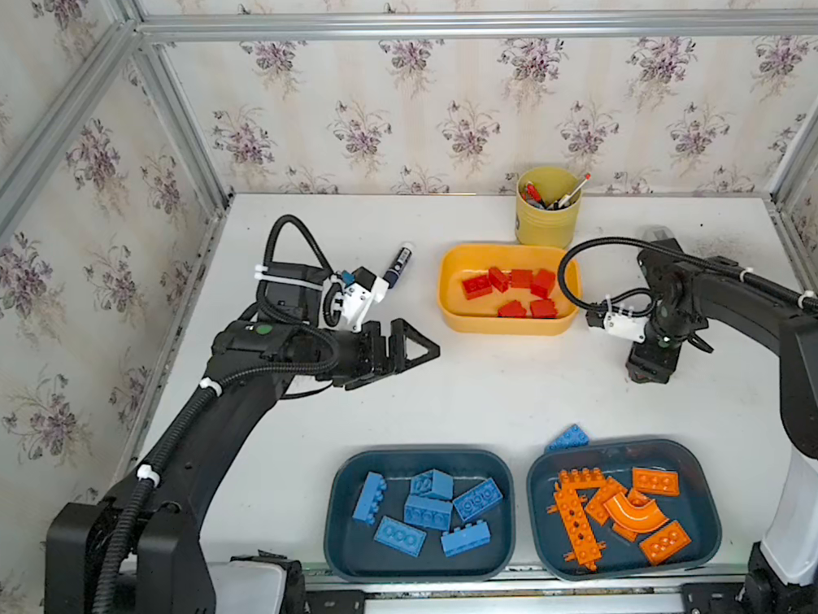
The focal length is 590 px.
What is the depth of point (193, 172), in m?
1.17
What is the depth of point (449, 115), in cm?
114.8
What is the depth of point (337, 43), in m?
1.03
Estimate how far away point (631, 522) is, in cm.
79.9
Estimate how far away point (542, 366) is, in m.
0.99
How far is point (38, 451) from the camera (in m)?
0.77
